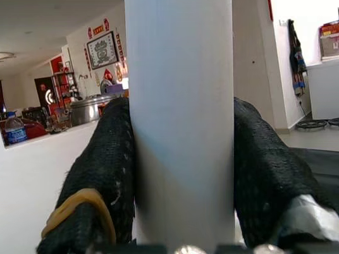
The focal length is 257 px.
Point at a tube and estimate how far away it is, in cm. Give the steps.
Location: (178, 80)
Edge pixels: (129, 104), (232, 102)
Span in the image = sqrt((232 - 129)**2 + (104 - 102)**2) = 103 px
True span ~ 2.9 cm
Distance = focal length * true span / span in the image = 257 * 2.9 / 103 = 7.2 cm
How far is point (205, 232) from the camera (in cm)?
7.3
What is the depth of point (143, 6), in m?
0.067
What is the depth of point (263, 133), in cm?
6.9
